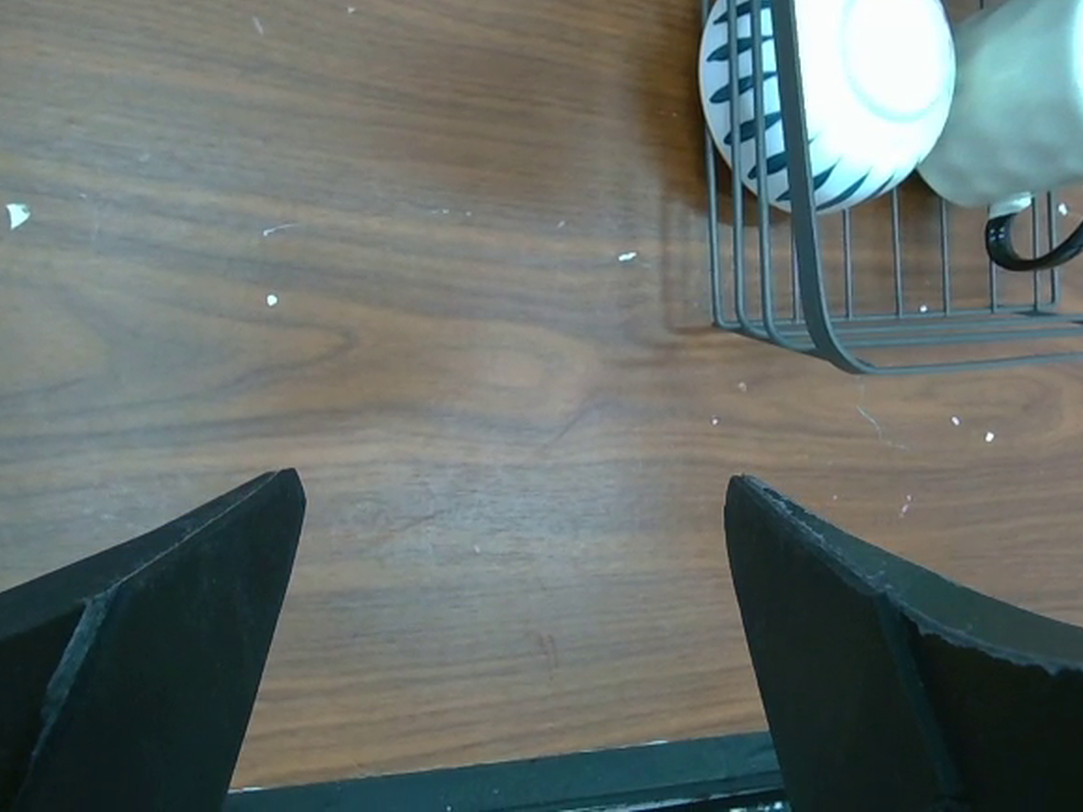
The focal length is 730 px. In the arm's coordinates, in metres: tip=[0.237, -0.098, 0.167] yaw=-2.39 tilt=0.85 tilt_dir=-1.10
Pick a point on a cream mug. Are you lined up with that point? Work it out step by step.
Cream mug: at (1044, 111)
Going straight down, the gripper lands at: (408, 417)
Error right in the picture ≈ 0.235 m
Error up in the picture ≈ 0.121 m
Picture right, in the arm's axes = (cos(yaw), sin(yaw)) = (cos(-2.39), sin(-2.39)) = (-0.731, -0.683)
Picture up, in the arm's axes = (-sin(yaw), cos(yaw)) = (0.683, -0.731)
Move = error right * picture right + error up * picture up = 0.235 * (-0.731, -0.683) + 0.121 * (0.683, -0.731) = (-0.089, -0.249) m
Target = tip + move = (0.237, -0.098) + (-0.089, -0.249) = (0.148, -0.347) m
Length of the move = sqrt((-0.089)^2 + (-0.249)^2) = 0.264 m
Lined up (within 0.02 m)? 0.264 >= 0.02, so no
